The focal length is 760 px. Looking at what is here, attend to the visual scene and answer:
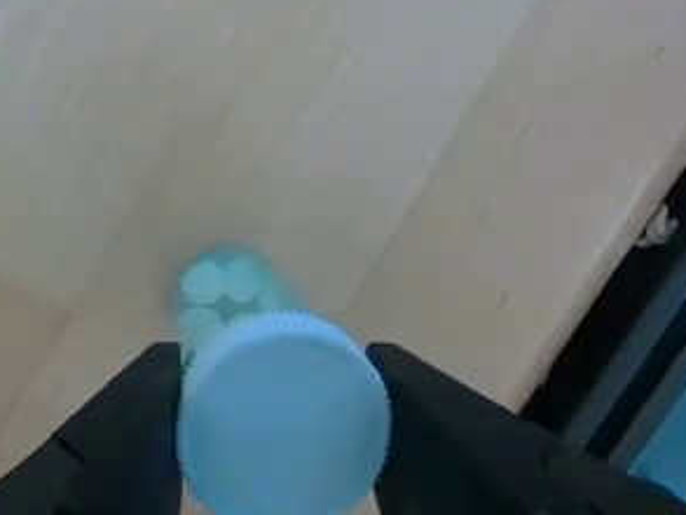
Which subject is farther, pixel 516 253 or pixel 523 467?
pixel 516 253

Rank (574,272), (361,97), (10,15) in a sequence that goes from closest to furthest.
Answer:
1. (10,15)
2. (361,97)
3. (574,272)

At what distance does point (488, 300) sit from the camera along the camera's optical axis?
16.8 cm

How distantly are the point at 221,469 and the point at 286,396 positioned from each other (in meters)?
0.01

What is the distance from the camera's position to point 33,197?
0.14m

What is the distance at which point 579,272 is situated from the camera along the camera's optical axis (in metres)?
0.17

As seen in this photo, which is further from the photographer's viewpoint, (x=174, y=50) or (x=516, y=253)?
(x=516, y=253)

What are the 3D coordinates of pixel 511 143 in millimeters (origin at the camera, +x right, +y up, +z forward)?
(33, 23, 162)

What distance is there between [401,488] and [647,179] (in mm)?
111

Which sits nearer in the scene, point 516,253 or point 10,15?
point 10,15

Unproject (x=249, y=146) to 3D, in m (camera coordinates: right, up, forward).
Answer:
(-0.018, 0.022, 0.147)

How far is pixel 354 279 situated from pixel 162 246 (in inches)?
1.58

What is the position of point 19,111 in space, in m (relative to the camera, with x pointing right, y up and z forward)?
(-0.060, 0.027, 0.132)

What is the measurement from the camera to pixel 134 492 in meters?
0.07

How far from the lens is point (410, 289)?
0.534 ft

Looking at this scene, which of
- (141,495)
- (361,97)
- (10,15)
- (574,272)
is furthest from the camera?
(574,272)

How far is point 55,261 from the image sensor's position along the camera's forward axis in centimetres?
14.0

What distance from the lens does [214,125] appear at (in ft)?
0.47

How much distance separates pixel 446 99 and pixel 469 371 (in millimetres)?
58

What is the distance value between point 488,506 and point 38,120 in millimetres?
106

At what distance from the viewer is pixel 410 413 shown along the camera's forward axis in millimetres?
86

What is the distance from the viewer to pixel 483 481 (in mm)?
69

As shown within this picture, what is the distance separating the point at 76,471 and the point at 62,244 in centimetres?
8.4
